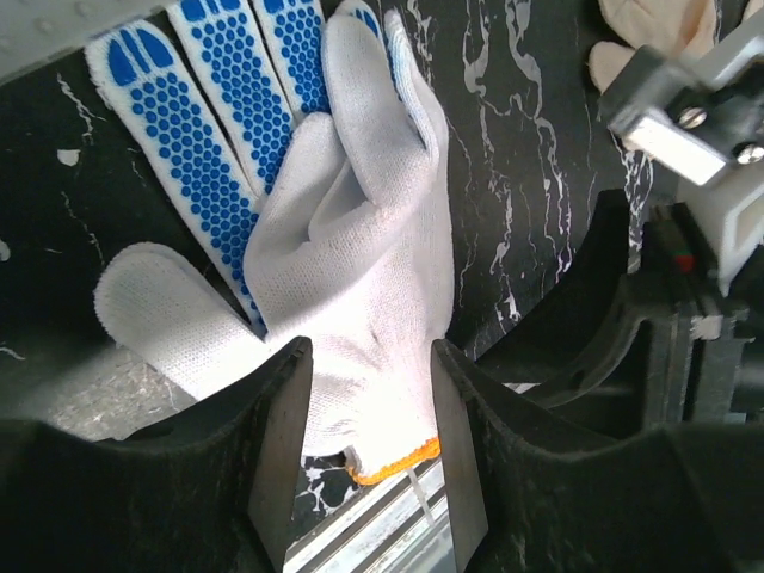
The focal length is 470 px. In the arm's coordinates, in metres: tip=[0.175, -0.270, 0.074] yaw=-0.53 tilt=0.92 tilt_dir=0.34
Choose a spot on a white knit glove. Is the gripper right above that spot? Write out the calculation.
White knit glove: at (349, 259)
Going straight down, the gripper lands at: (307, 323)
Gap right in the picture ≈ 0.014 m
Gap up in the picture ≈ 0.023 m
Picture right, in the arm's axes = (cos(yaw), sin(yaw)) = (cos(-0.53), sin(-0.53)) = (0.863, -0.506)
Picture up, in the arm's axes = (-sin(yaw), cos(yaw)) = (0.506, 0.863)
Move = gap right × picture right + gap up × picture up = 0.014 × (0.863, -0.506) + 0.023 × (0.506, 0.863) = (0.024, 0.013) m
New position = tip + move = (0.175, -0.270) + (0.024, 0.013) = (0.199, -0.257) m
Distance to move = √(0.024² + 0.013²) = 0.027 m
Lined up (within 0.02 m)? 0.027 ≥ 0.02, so no
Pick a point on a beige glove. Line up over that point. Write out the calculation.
Beige glove: at (677, 26)
Going straight down, the gripper lands at: (307, 323)
Gap right in the picture ≈ 0.328 m
Gap up in the picture ≈ 0.169 m
Picture right, in the arm's axes = (cos(yaw), sin(yaw)) = (cos(-0.53), sin(-0.53)) = (0.863, -0.506)
Picture up, in the arm's axes = (-sin(yaw), cos(yaw)) = (0.506, 0.863)
Move = gap right × picture right + gap up × picture up = 0.328 × (0.863, -0.506) + 0.169 × (0.506, 0.863) = (0.369, -0.020) m
New position = tip + move = (0.175, -0.270) + (0.369, -0.020) = (0.544, -0.290) m
Distance to move = √(0.369² + (-0.020)²) = 0.370 m
Lined up before the move (within 0.02 m)? 0.370 ≥ 0.02, so no
